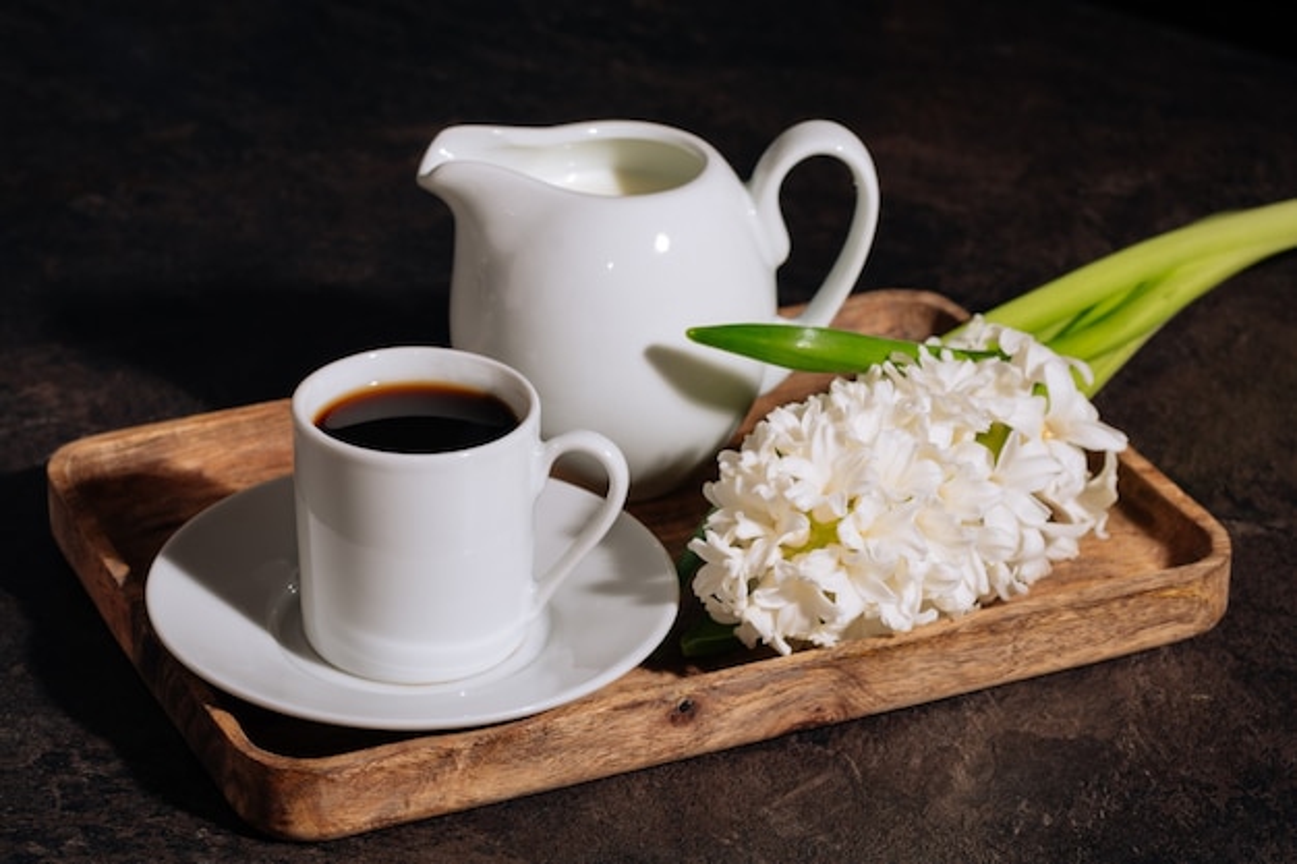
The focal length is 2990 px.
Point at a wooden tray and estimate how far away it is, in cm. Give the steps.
Location: (637, 705)
Endpoints: (123, 647), (1225, 606)
Span in the image = √((1225 - 123)² + (647 - 606)²) = 1103 px
Physical span ≈ 26.5 cm
Depth = focal length × physical span / span in the image = 2990 × 26.5 / 1103 = 71.8 cm
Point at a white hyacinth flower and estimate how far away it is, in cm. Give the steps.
Location: (906, 494)
Endpoints: (695, 585), (1097, 415)
Span in the image = √((1097 - 695)² + (585 - 415)²) = 436 px
Physical span ≈ 10.4 cm
Depth = focal length × physical span / span in the image = 2990 × 10.4 / 436 = 71.3 cm
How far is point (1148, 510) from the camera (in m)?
0.797
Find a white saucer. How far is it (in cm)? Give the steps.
Location: (286, 676)
Endpoints: (150, 614), (672, 622)
Span in the image = √((672 - 150)² + (622 - 614)²) = 522 px
Physical span ≈ 12.4 cm
Depth = focal length × physical span / span in the image = 2990 × 12.4 / 522 = 71.0 cm
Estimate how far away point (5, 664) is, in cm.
73.0
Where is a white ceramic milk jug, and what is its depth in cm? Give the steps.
Location: (630, 274)
Endpoints: (419, 183), (833, 311)
Span in the image = √((833 - 419)² + (311 - 183)²) = 433 px
Physical span ≈ 11.2 cm
Depth = focal length × physical span / span in the image = 2990 × 11.2 / 433 = 77.3 cm
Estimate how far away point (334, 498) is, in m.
0.676
